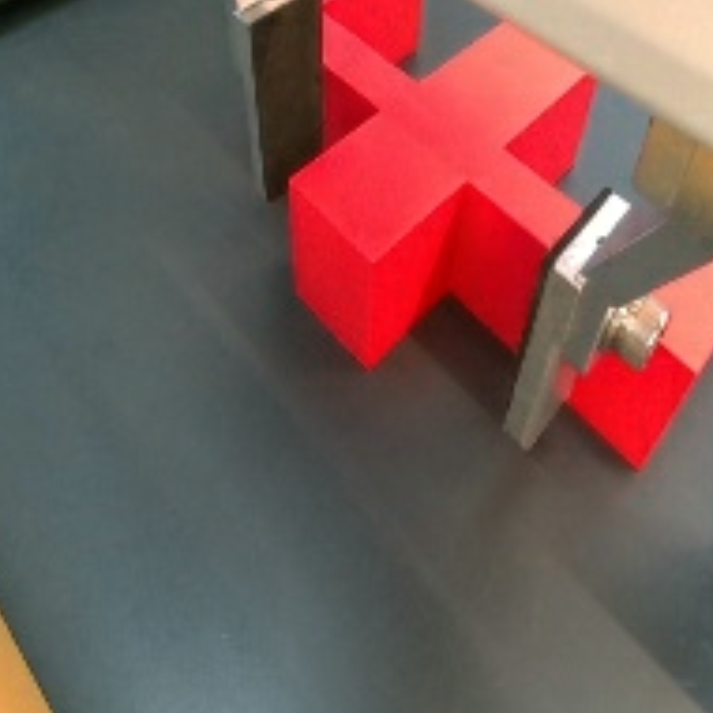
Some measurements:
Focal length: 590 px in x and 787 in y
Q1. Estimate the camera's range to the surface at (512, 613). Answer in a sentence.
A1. It's roughly 0.125m from the lens.

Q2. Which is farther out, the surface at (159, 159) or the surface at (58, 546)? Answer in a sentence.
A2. The surface at (159, 159) is the more distant one.

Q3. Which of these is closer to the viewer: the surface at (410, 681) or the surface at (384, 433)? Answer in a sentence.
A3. The surface at (410, 681) is nearer the lens.

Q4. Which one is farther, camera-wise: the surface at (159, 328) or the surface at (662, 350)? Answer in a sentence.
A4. The surface at (159, 328), it's more distant.

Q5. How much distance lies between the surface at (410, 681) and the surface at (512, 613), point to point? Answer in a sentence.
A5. It comes to 0.025m.

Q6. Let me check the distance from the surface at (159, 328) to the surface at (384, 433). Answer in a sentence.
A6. It comes to 0.065m.

